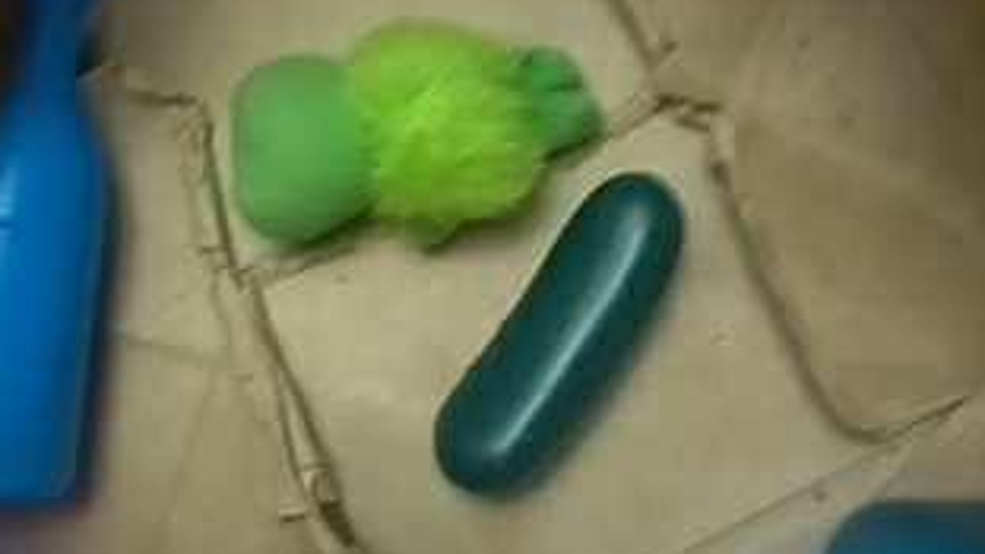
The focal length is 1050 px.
the plush toy real-world length:
7.5cm
estimated width of the plush toy:
4.4cm
